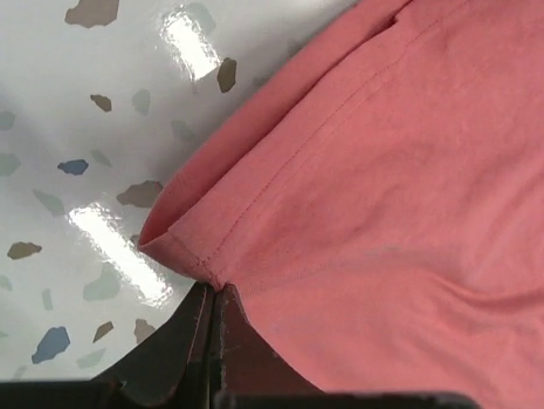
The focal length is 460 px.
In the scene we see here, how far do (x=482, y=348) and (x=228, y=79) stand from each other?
0.856 ft

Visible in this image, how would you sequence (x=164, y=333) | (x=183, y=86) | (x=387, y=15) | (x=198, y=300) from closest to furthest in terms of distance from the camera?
(x=164, y=333)
(x=198, y=300)
(x=183, y=86)
(x=387, y=15)

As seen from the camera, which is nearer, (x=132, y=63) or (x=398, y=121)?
(x=132, y=63)

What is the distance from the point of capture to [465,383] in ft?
1.084

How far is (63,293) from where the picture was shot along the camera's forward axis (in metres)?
0.192

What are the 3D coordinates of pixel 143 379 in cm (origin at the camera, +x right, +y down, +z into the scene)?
(-2.1, 2.8, 7.1)

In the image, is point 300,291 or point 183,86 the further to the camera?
point 300,291

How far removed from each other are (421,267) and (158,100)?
0.177m

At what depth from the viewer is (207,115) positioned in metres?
0.190

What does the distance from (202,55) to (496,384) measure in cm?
32.1

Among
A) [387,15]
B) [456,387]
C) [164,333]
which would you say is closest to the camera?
[164,333]

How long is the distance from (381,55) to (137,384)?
0.184 meters

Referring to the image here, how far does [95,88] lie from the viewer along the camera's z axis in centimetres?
16.8

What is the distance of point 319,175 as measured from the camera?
0.719 ft

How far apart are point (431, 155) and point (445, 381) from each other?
6.67 inches

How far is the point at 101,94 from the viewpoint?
170 mm

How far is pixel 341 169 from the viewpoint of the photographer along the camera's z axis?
0.224 m

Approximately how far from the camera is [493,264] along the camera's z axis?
11.63 inches

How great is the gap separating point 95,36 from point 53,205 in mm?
67

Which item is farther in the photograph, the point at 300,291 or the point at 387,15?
the point at 300,291

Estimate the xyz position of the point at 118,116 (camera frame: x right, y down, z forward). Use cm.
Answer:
(-6.0, -3.4, 17.6)

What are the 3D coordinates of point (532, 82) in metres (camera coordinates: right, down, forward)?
(0.140, -0.065, 0.255)

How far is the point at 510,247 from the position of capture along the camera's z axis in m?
0.297
